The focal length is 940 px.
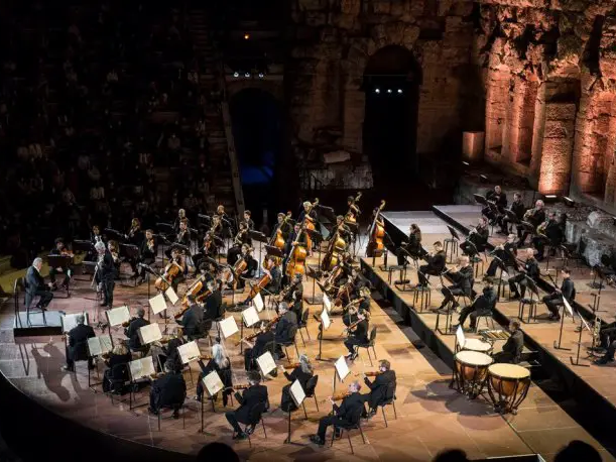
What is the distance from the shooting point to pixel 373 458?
1401 centimetres

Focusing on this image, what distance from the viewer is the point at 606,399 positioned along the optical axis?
14955 mm

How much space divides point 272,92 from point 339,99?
92.6 inches

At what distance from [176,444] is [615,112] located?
14329 millimetres

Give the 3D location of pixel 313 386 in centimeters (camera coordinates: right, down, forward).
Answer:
(8, 246, 1485)

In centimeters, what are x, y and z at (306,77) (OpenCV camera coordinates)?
(-3, -488, 2980)

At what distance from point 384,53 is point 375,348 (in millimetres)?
15342

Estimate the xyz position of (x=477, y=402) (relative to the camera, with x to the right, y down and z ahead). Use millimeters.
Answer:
(2849, 2891, 15762)

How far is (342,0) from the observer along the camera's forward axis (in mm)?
28913

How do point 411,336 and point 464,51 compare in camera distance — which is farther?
point 464,51

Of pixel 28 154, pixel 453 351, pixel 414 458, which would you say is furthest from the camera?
pixel 28 154

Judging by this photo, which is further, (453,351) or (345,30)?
(345,30)

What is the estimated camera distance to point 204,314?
18004mm

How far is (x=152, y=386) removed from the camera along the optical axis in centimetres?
1506

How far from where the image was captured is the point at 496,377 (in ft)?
48.8

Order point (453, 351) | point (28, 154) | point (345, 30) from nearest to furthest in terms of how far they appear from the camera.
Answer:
1. point (453, 351)
2. point (28, 154)
3. point (345, 30)

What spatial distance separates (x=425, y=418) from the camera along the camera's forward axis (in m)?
15.3

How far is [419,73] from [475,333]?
1489 centimetres

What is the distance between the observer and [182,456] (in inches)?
554

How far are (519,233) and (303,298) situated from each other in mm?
5855

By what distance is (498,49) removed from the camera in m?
27.8

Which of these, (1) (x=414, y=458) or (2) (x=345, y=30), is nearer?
(1) (x=414, y=458)

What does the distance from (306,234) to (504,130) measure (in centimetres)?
1007
